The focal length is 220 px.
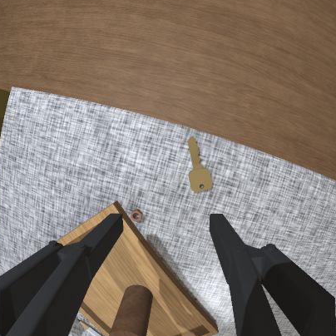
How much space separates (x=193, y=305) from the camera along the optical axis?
190 millimetres

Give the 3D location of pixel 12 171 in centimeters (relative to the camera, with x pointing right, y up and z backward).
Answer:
(-17.4, -0.3, -19.7)

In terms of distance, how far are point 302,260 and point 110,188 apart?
0.217 metres

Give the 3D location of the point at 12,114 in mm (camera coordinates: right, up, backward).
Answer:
(-173, 60, -190)

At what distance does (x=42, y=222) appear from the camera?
201 millimetres

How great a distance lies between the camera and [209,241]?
19.2 centimetres

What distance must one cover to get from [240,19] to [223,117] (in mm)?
457

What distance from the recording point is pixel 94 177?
0.629 ft

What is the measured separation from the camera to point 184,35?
757 mm

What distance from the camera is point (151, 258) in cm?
18.3

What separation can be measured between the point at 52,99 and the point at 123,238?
0.499 ft

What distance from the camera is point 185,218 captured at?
0.626 feet

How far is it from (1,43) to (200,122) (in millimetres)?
1166

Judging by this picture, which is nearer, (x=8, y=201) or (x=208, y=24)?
(x=8, y=201)

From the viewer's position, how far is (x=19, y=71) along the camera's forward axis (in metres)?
0.809
